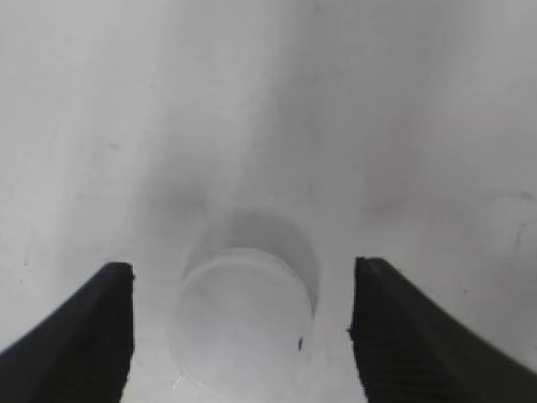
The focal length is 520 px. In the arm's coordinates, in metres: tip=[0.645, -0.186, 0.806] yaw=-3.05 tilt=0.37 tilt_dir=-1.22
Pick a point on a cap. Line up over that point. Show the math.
Cap: pixel (244, 316)
Where the gripper would land: (249, 281)
Gap right in the image ≈ -0.001 m
Gap up in the image ≈ -0.010 m
Image right, in the arm's axes = (cos(yaw), sin(yaw)) = (cos(-3.05), sin(-3.05)) = (-0.996, -0.091)
Image up, in the arm's axes = (-sin(yaw), cos(yaw)) = (0.091, -0.996)
Move = gap right × image right + gap up × image up = -0.001 × (-0.996, -0.091) + (-0.010) × (0.091, -0.996) = (0.000, 0.010) m
Target = tip + move = (0.645, -0.186) + (0.000, 0.010) = (0.645, -0.176) m
Length of the move = √(0.000² + 0.010²) = 0.010 m
Lined up to begin with (within 0.02 m)? 0.010 < 0.02, so yes
